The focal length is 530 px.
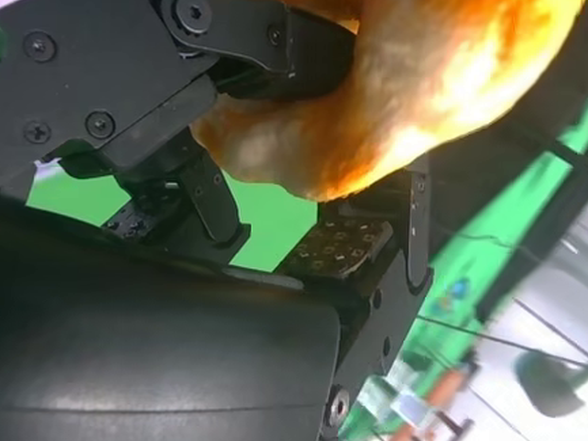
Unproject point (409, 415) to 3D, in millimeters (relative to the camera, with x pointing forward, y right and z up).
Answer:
(896, 196, -329)

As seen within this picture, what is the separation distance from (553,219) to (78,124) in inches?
50.74

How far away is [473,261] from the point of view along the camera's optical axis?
3.166 ft

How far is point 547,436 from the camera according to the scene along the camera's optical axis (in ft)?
5.763

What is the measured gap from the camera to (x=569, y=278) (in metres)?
1.637

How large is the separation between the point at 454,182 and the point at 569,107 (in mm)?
246

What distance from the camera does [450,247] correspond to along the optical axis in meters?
0.907

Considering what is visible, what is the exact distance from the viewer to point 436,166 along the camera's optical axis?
37.40 inches

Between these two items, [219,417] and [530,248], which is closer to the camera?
[219,417]

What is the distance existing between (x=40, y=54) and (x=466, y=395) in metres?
2.053

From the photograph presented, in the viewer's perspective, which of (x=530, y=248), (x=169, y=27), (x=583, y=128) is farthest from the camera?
(x=530, y=248)

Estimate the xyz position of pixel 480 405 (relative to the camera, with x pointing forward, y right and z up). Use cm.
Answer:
(186.8, 66.6, -66.0)

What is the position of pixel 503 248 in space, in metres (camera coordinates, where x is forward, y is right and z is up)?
(1.035, 0.421, -0.058)

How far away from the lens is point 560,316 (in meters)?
1.806

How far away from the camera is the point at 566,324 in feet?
5.873

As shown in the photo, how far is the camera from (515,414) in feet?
5.949

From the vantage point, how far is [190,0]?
0.240ft

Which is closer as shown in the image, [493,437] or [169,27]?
[169,27]

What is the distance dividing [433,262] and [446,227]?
66 millimetres

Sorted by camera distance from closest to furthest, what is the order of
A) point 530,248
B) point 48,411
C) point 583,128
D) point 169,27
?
1. point 48,411
2. point 169,27
3. point 583,128
4. point 530,248

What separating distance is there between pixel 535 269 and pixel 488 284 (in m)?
0.295

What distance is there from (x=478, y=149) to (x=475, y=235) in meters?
0.160

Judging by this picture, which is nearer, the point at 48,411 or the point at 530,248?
the point at 48,411
